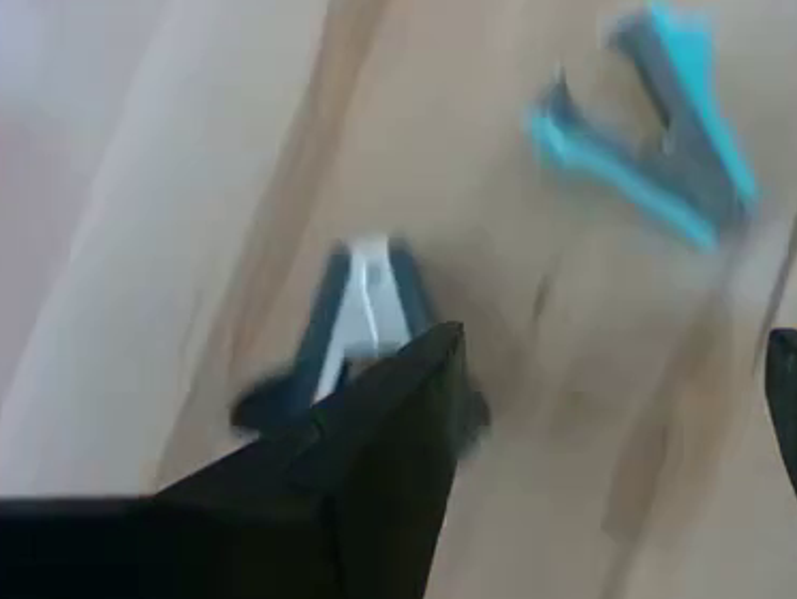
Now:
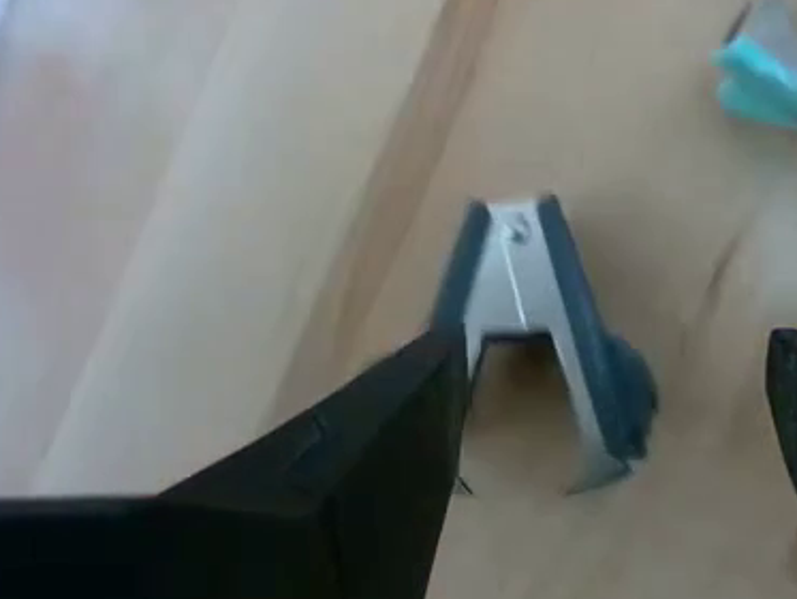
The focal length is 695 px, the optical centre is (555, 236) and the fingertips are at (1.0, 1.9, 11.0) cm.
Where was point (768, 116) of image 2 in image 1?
[572, 170]
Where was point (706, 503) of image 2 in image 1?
[539, 478]
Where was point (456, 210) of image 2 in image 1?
[324, 252]
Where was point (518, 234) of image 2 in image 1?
[373, 271]
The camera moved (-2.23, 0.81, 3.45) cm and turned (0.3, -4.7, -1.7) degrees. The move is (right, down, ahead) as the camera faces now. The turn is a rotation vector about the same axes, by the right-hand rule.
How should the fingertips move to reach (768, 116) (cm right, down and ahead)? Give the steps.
Same point in image 1: (572, 170)
Lens distortion: small
Corrected for the turn = (572, 170) rotated by (-0.3, 4.7, 1.7) degrees = (631, 175)
Disparity in x = 631 − 768 = -137 px
Pixels from centre = 631 − 555 = 76 px
Depth = (focal length × move right − pixels from centre × move ahead) / disparity = (695 × (-2.23) − 76 × 3.45) / (-137) = (-1549.85 − 262.2) / (-137) = -1812.05 / (-137) = 13.2 cm
Right of the camera = (x − centre x) × depth / focal length = (768 − 555) × 13.2 / 695 = 4.0 cm
Down from the camera = (y − centre y) × depth / focal length = (116 − 236) × 13.2 / 695 = -2.3 cm
Offset = (right, down, depth) − fingertips = (4.0, -2.3, 13.2) − (1.0, 1.9, 11.0) = (3.0, -4.2, 2.2) cm
Between the fingers? no
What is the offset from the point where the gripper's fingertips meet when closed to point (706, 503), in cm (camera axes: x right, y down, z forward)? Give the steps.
Same point in image 1: (539, 478)
Lens distortion: small
Corrected for the turn = (539, 478) rotated by (-0.3, 4.7, 1.7) degrees = (589, 483)
Disparity in x = 589 − 706 = -117 px
Pixels from centre = 589 − 555 = 34 px
Depth = (focal length × move right − pixels from centre × move ahead) / disparity = (695 × (-2.23) − 34 × 3.45) / (-117) = (-1549.85 − 117.3) / (-117) = -1667.15 / (-117) = 14.2 cm
Right of the camera = (x − centre x) × depth / focal length = (706 − 555) × 14.2 / 695 = 3.1 cm
Down from the camera = (y − centre y) × depth / focal length = (503 − 236) × 14.2 / 695 = 5.5 cm
Offset = (right, down, depth) − fingertips = (3.1, 5.5, 14.2) − (1.0, 1.9, 11.0) = (2.1, 3.6, 3.2) cm
Between the fingers? no
